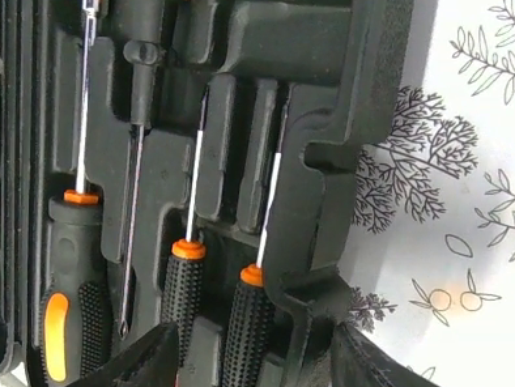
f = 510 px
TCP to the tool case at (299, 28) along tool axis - 2.3 inches.
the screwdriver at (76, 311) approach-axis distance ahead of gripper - 1.4 inches.
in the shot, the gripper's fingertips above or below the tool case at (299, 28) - Below.
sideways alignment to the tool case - 0.5 inches to the right.
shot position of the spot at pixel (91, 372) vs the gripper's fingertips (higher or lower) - Lower.
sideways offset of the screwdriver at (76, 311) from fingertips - 2.7 inches to the left.
